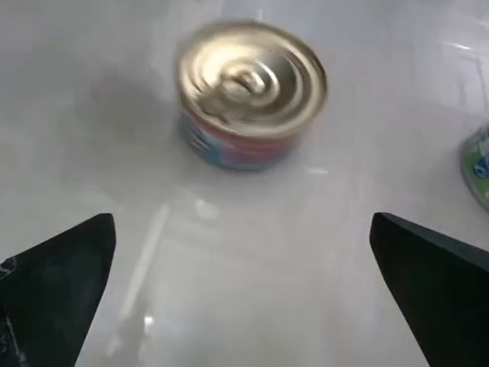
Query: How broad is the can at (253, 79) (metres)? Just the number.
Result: 0.080
